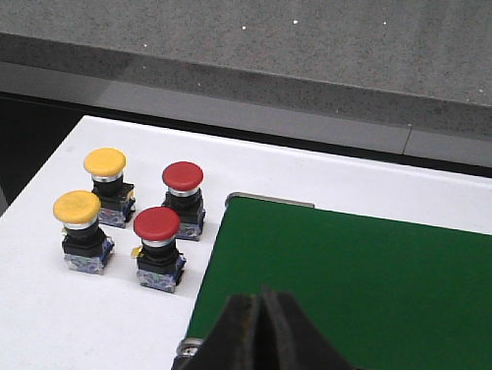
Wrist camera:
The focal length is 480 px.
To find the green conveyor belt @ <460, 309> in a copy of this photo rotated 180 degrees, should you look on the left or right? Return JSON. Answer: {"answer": "left"}
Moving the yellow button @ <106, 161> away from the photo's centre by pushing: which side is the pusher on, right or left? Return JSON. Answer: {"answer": "right"}
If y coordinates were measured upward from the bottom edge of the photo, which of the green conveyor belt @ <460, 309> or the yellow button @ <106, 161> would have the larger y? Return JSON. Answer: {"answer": "the yellow button"}
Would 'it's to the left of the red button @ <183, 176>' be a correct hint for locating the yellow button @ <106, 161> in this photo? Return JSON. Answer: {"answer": "yes"}
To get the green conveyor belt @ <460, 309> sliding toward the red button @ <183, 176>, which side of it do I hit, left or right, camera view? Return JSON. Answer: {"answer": "right"}
